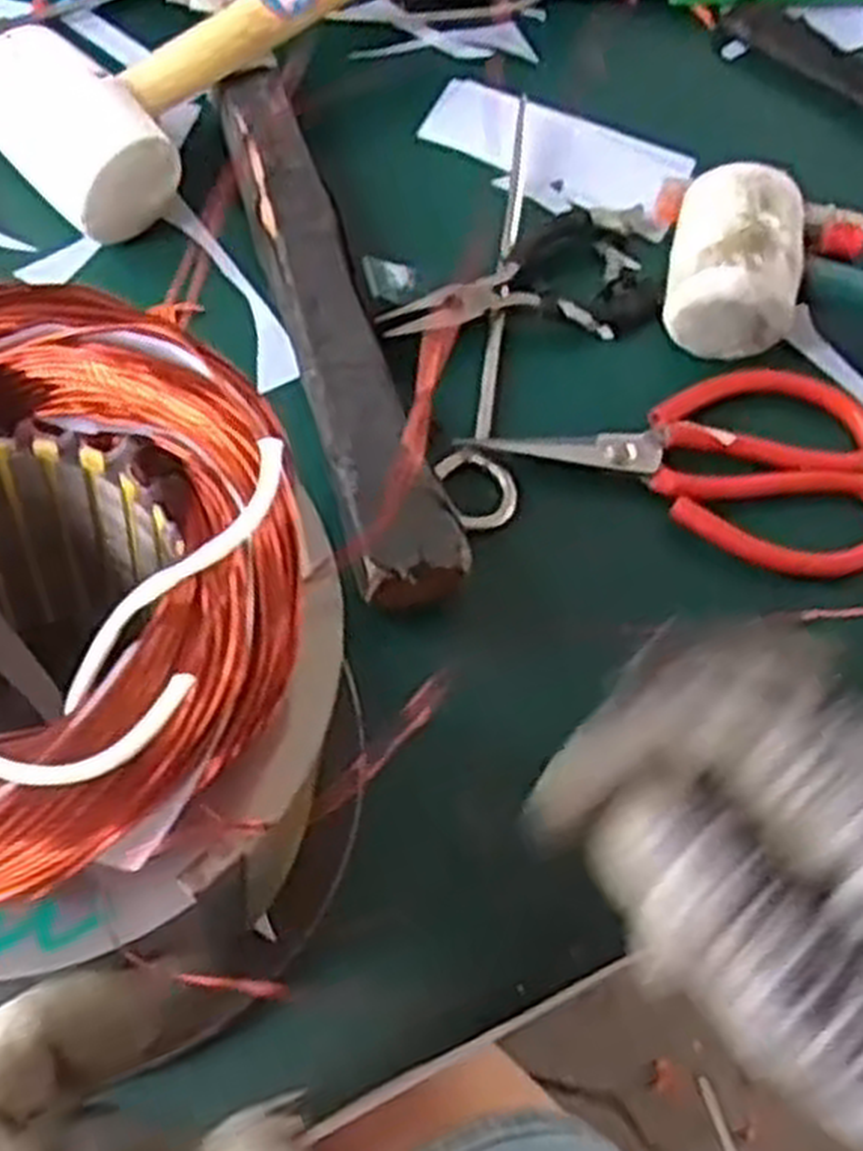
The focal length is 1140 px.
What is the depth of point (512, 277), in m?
0.47
